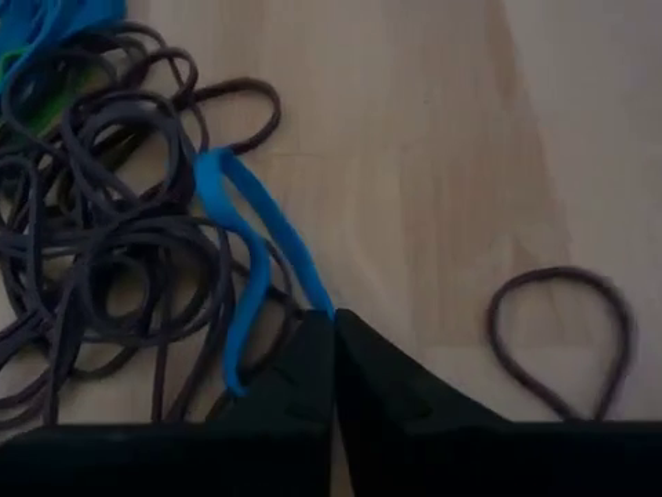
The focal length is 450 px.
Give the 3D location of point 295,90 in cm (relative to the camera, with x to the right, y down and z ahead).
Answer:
(-1.2, -5.1, 14.5)

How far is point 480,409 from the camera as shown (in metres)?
0.065

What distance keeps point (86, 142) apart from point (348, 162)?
2.96 inches

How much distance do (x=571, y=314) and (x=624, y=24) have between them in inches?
4.17

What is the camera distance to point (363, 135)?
0.138m

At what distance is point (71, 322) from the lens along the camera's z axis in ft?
0.350

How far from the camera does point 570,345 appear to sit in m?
0.112

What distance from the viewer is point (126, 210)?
0.375 ft

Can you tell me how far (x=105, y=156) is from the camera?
0.130m

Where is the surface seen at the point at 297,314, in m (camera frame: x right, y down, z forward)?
(-0.009, 0.017, 0.114)

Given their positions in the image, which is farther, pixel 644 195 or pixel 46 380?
pixel 644 195

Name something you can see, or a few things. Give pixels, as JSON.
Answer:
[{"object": "blue rubber band", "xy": [253, 262]}]

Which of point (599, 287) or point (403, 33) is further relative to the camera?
point (403, 33)

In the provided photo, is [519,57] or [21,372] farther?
[519,57]

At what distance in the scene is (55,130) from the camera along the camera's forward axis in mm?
131

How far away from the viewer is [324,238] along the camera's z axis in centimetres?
12.4

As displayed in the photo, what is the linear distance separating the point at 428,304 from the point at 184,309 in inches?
2.46

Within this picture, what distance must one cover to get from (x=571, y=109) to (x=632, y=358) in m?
0.075
